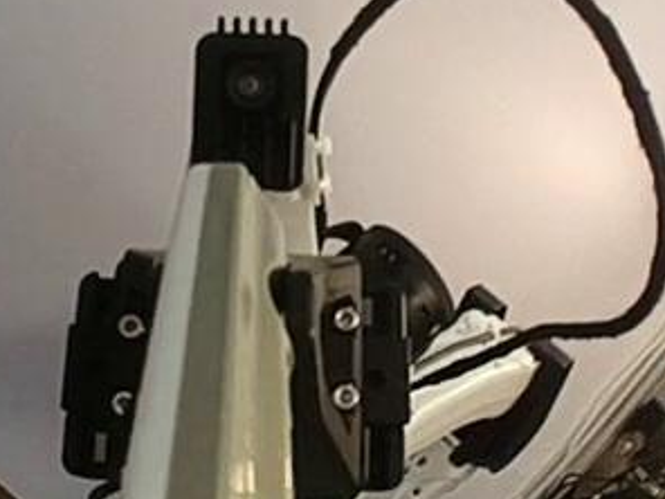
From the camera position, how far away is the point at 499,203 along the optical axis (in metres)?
0.787

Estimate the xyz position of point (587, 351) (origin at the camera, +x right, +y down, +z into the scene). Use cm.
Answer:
(29.4, 11.8, 83.6)

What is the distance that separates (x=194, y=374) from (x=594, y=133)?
2.551 feet

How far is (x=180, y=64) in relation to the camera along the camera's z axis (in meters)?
0.732

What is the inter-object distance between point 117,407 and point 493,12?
0.674m

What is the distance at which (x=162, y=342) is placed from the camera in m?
0.104

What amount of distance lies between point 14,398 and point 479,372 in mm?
504

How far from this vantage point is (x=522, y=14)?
77.3 cm

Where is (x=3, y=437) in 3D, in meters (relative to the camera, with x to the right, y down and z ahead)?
(-0.339, 0.204, 0.728)

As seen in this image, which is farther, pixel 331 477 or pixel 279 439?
pixel 331 477

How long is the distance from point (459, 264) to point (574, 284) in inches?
5.52

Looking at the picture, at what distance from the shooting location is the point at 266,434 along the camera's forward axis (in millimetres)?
100

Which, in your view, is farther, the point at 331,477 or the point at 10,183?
the point at 10,183

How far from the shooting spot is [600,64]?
2.598 ft

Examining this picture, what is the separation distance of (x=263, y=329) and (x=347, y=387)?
0.267 ft

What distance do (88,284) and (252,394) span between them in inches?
5.29

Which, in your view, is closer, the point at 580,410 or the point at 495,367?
the point at 495,367

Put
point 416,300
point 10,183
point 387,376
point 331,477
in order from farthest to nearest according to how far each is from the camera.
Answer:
1. point 10,183
2. point 416,300
3. point 387,376
4. point 331,477

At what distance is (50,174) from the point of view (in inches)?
28.29

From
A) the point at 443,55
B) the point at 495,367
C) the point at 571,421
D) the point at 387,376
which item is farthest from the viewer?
the point at 571,421

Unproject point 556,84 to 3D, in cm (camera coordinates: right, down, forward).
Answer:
(24.5, -17.3, 78.5)

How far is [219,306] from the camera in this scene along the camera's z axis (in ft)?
0.365

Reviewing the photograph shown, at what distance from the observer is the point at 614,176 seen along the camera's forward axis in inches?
31.77
